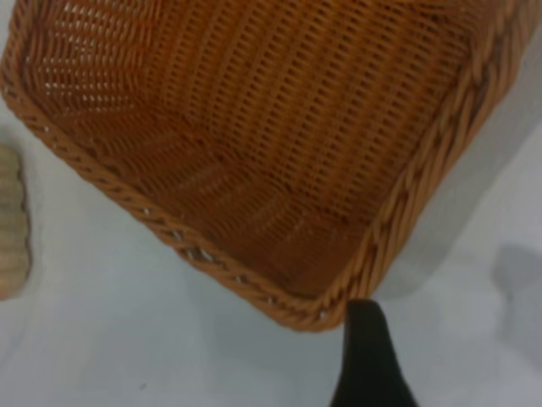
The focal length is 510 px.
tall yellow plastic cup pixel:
Not in frame
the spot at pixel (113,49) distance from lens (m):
0.361
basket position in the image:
(415,181)
